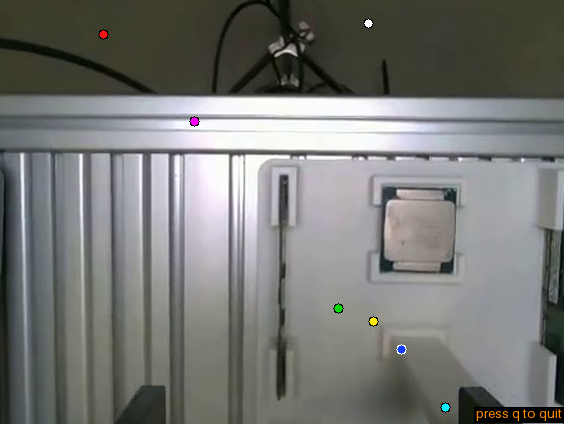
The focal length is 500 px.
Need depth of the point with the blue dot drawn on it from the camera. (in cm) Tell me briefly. 30.0cm or so.
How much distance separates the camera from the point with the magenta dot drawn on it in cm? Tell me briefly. It's 32.0cm away.
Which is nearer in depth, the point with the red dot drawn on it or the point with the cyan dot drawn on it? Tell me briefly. The point with the cyan dot drawn on it is closer to the camera.
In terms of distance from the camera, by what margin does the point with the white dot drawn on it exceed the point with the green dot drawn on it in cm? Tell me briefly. Around 83.5cm deeper.
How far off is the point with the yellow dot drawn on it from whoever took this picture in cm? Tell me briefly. It's roughly 31.8cm from the lens.
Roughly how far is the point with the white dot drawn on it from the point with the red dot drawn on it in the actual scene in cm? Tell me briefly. Around 63.1cm, point to point.
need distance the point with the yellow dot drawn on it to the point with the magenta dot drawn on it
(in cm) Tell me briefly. Best guess: 17.3cm.
